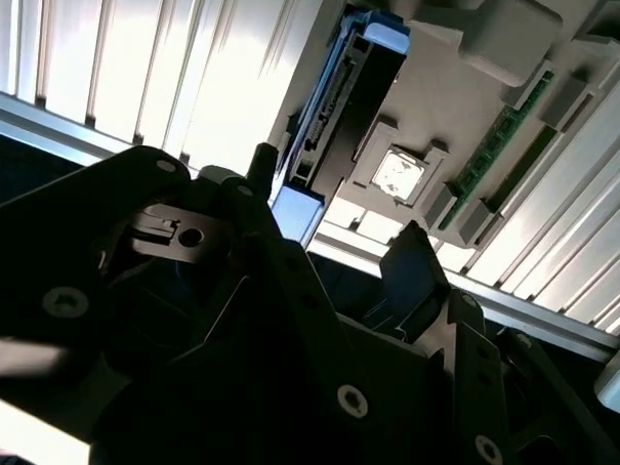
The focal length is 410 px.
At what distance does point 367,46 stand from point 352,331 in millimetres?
111

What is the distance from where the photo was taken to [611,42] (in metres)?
0.246

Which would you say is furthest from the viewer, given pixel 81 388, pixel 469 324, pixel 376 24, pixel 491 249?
pixel 491 249

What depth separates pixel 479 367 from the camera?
0.088m

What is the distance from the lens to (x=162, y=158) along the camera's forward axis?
0.105 metres

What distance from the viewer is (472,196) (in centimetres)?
34.2

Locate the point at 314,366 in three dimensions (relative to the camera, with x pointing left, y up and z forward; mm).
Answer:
(-1, -22, 67)

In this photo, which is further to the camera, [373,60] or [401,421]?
[373,60]

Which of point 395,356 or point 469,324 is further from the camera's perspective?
point 469,324

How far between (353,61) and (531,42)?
71 mm

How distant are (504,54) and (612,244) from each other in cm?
30.4

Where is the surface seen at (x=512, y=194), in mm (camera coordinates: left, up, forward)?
(-168, 32, 333)

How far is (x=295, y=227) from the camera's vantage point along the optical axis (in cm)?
18.7

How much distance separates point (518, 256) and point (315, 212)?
280mm

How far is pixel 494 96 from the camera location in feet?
0.983

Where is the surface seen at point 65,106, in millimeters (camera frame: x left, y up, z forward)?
(195, 101, 321)

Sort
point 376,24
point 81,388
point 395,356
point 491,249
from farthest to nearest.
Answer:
point 491,249, point 376,24, point 395,356, point 81,388

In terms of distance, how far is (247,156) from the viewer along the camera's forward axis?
0.339 metres

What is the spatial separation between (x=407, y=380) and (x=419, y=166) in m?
0.256

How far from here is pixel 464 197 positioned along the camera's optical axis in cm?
31.5

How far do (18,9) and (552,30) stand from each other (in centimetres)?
33.8

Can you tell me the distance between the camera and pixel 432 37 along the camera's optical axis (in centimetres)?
28.0

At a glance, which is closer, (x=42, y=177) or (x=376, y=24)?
(x=376, y=24)
